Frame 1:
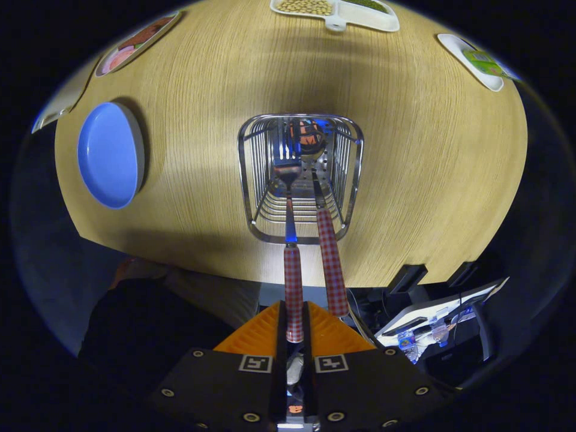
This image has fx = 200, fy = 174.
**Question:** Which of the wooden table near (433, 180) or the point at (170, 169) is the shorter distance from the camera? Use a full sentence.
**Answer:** Measured from the camera, the closer of the wooden table near (433, 180) and the point at (170, 169) is the wooden table near (433, 180).

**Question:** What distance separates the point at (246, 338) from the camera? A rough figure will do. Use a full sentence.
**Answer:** The distance from the camera to the point at (246, 338) is 0.09m.

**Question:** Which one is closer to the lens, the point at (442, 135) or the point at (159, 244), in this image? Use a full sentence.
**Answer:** Checking the point at (442, 135) against the point at (159, 244), the one with less depth is the point at (442, 135).

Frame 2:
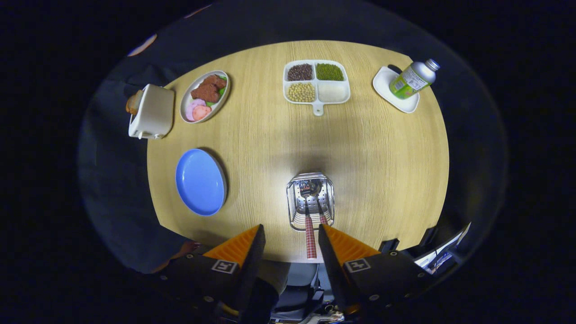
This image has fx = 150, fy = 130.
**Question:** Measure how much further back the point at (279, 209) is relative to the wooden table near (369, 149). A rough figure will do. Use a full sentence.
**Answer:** Relative to the wooden table near (369, 149), the point at (279, 209) is further back by 0.05m.

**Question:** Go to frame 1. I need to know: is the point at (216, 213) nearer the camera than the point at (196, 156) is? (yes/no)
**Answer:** no

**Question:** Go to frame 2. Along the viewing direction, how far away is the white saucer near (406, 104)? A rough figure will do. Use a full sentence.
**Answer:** The picture puts the white saucer near (406, 104) at a depth of 0.25m.

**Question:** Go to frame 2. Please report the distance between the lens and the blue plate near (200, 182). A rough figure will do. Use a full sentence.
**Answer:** The camera is separated from the blue plate near (200, 182) by 0.36m.

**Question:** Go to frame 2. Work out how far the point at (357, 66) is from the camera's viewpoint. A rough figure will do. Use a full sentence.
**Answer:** From the lens, the point at (357, 66) is about 0.27m away.

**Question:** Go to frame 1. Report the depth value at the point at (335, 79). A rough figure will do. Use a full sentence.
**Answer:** Judging by eye, the point at (335, 79) is 0.15m from the camera.

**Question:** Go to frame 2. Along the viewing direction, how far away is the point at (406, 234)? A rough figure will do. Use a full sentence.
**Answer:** The camera's distance to the point at (406, 234) comes out to 0.27m.

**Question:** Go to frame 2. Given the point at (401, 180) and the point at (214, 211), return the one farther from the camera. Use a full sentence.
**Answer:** Measured from the camera, the farther of the point at (401, 180) and the point at (214, 211) is the point at (214, 211).

